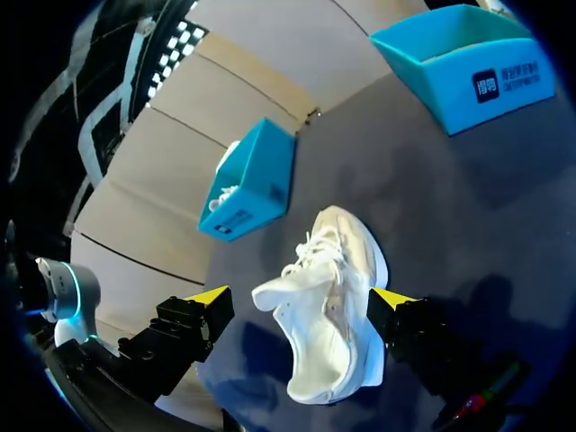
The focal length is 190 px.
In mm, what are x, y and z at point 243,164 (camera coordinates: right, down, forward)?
(-237, -237, 735)

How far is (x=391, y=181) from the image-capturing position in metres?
0.293

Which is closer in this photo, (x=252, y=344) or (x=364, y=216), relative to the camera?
(x=364, y=216)

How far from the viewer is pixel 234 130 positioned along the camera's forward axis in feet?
6.138

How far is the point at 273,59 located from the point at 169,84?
1.218m

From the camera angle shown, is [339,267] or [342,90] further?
[342,90]

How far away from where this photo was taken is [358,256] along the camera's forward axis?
0.767ft

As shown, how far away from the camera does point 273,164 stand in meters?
0.501

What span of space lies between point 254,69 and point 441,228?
8.027ft

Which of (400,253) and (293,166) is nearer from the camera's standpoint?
(400,253)

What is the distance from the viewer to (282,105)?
2.093 meters

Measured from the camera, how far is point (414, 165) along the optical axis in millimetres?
267

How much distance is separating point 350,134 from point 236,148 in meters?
0.446

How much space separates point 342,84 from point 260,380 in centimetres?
184.7

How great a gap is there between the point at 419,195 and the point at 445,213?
0.169 ft

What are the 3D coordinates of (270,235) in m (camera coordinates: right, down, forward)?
(-0.081, 0.037, 0.504)

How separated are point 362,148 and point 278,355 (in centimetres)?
47.3

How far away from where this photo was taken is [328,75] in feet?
3.910

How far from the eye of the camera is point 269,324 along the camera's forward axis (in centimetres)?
37.5

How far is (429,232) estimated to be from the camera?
21.7 centimetres

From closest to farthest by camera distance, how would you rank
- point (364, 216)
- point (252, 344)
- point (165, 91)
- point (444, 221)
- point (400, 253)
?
point (444, 221) < point (400, 253) < point (364, 216) < point (252, 344) < point (165, 91)

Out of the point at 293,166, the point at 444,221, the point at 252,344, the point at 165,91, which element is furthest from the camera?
the point at 165,91

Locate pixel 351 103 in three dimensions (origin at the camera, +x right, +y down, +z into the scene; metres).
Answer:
(0.149, -0.345, 0.466)
